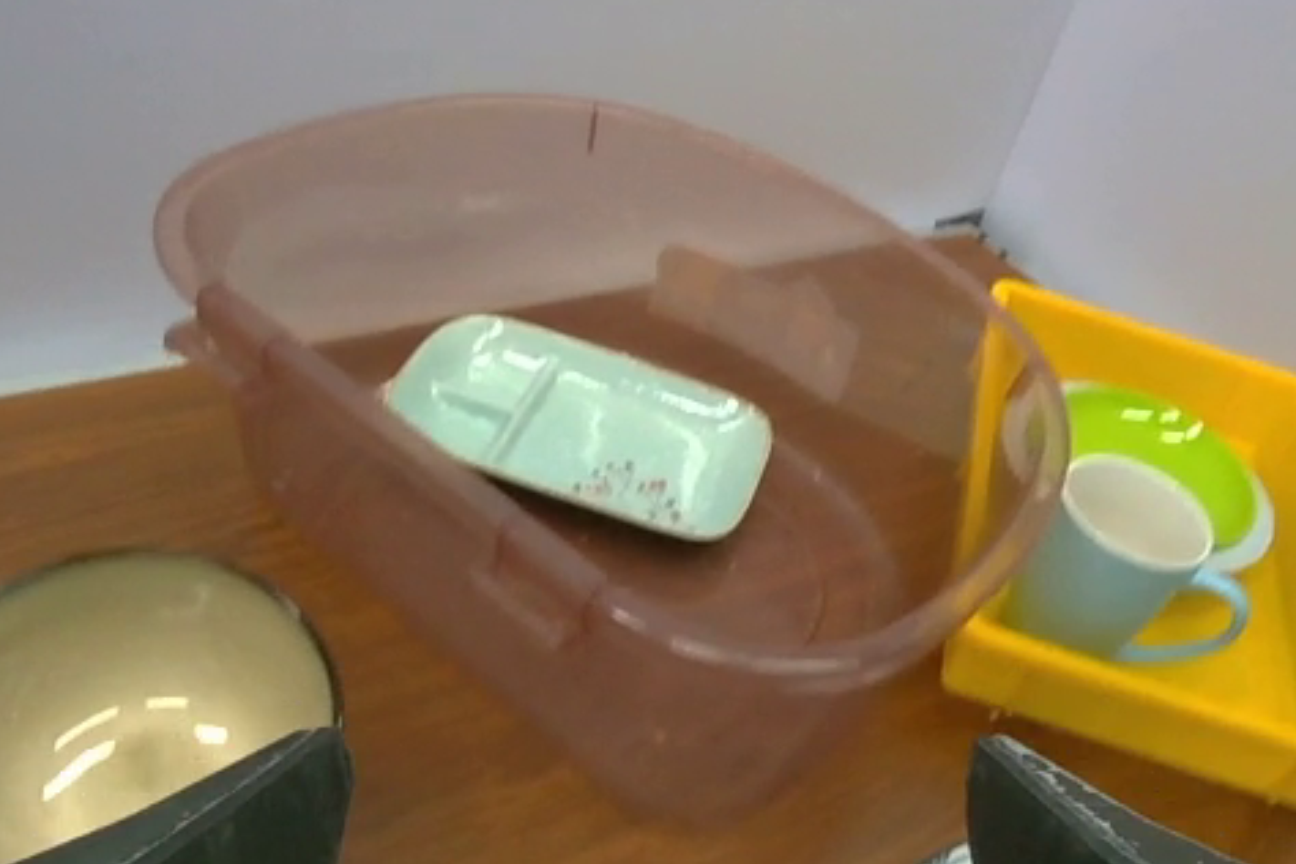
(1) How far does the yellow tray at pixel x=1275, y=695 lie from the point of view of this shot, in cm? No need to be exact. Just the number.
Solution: 63
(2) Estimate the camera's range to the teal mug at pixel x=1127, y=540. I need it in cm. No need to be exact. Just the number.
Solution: 55
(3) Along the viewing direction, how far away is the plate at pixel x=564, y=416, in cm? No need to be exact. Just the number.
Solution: 65
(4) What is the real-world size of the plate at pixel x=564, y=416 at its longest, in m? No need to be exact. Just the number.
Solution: 0.22
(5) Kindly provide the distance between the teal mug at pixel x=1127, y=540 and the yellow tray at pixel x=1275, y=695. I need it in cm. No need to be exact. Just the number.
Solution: 17
